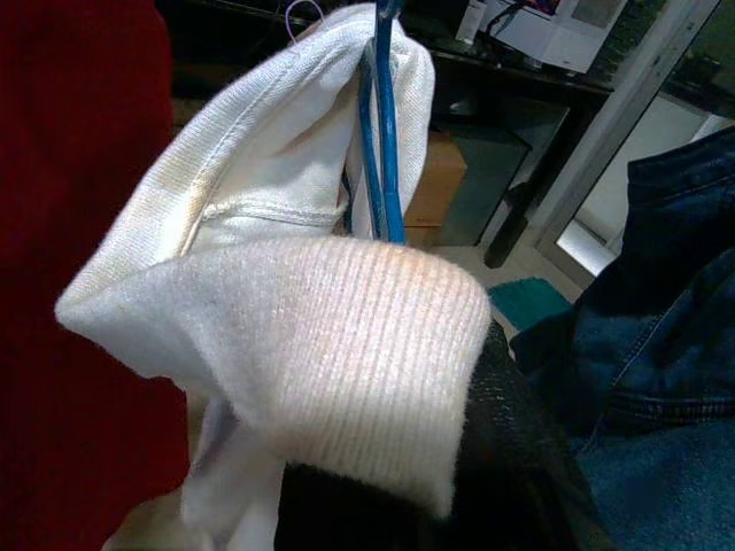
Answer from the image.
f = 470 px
1. From the camera, how far is point (x=294, y=327)? (Unit: cm) Number only.
5.8
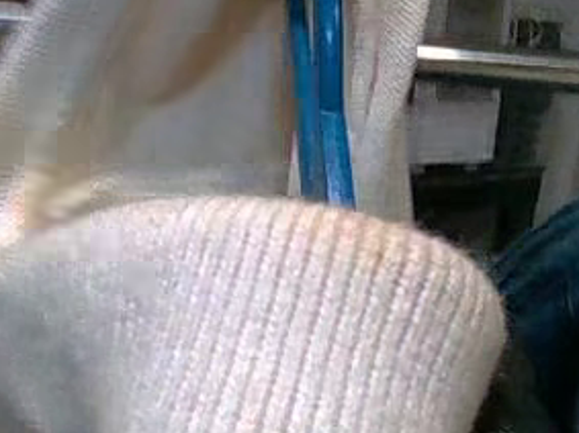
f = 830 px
2. From the camera, how far is point (x=72, y=84)? (Unit: cm) Number only.
14.8
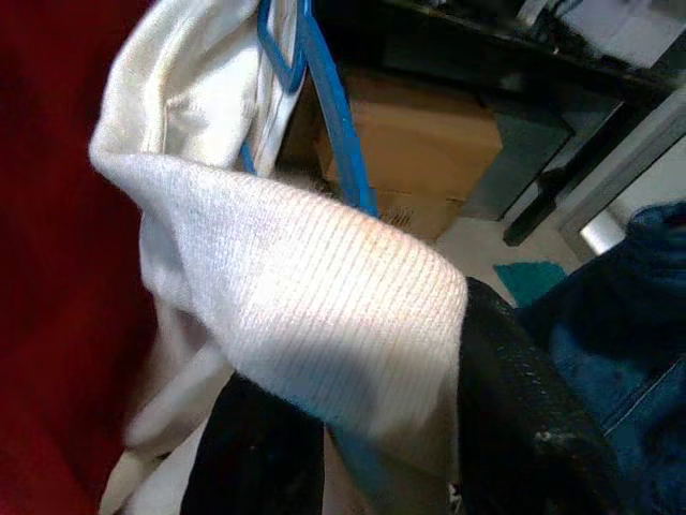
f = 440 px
3. From the camera, how far is point (x=615, y=57)? (Unit: cm) Number only.
92.6
